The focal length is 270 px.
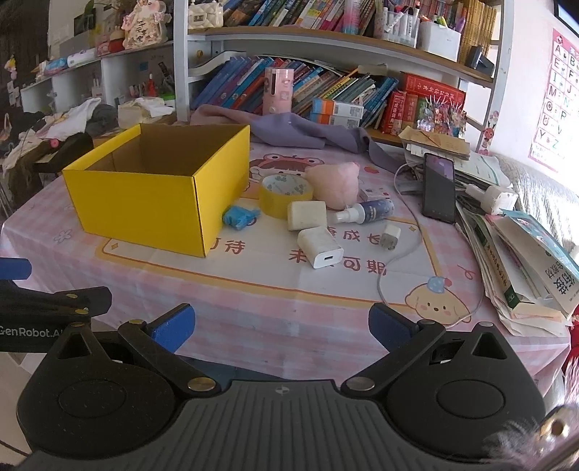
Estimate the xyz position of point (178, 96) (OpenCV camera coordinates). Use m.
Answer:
(-0.315, -0.451, 0.714)

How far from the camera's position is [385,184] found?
0.550 metres

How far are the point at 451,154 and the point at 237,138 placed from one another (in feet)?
1.546

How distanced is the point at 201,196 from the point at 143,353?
25.1 cm

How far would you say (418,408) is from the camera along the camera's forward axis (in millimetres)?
45

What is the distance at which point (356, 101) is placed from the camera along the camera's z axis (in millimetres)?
711

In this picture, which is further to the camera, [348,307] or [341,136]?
[341,136]

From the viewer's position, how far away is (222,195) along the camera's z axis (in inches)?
14.55

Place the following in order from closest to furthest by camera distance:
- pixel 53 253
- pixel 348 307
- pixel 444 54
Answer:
pixel 348 307 < pixel 53 253 < pixel 444 54

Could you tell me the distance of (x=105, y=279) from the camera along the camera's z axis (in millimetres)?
320

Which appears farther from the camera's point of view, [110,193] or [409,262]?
[409,262]

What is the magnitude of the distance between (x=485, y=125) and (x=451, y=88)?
0.521 ft

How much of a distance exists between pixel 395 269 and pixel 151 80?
2.994ft

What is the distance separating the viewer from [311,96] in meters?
0.730

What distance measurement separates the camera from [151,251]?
34.6cm

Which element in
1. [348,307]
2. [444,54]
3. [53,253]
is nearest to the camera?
[348,307]

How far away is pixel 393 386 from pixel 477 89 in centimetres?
108.2

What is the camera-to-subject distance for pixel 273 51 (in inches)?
30.99

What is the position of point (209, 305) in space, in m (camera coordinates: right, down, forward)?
(-0.081, 0.073, 0.295)

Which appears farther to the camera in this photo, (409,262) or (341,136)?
(341,136)

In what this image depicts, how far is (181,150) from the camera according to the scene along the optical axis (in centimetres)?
47.4

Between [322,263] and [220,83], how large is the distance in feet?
2.360

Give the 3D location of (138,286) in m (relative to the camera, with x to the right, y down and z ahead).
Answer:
(-0.181, 0.057, 0.307)
